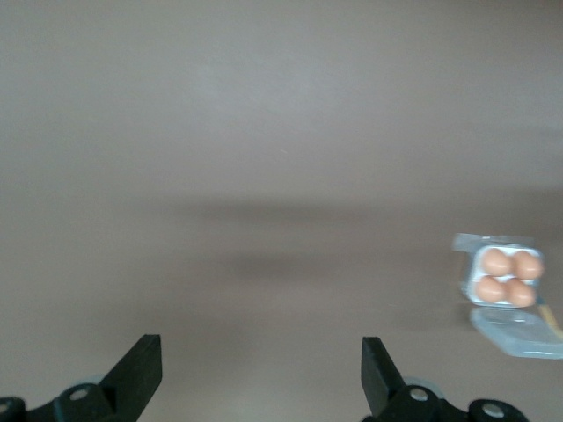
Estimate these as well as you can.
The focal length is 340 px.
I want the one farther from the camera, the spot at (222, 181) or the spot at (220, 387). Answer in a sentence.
The more distant is the spot at (220, 387).
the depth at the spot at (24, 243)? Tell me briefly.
513 mm.
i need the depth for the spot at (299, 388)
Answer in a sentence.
It's roughly 597 mm from the lens.
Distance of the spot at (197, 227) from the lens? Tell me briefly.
About 522 mm from the camera.
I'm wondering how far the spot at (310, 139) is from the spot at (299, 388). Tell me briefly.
Looks like 427 mm.
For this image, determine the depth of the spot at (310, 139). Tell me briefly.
Roughly 501 mm.
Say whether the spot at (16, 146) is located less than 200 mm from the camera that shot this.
No.
